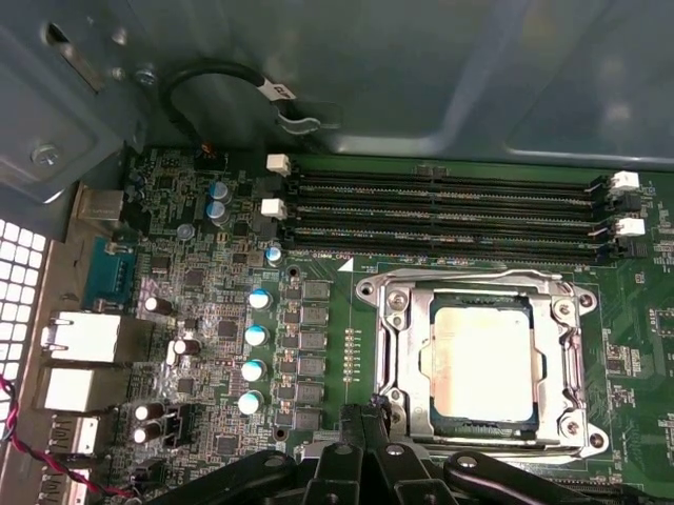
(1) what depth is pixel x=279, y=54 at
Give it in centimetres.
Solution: 13.9 cm.
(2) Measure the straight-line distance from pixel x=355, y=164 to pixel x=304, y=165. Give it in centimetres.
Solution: 2.3 cm.
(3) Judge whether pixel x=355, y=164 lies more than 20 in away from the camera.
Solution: No.
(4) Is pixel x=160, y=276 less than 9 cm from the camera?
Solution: No.
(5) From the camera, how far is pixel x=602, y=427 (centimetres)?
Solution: 16.8 cm.
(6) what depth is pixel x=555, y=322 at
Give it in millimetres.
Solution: 173 mm.
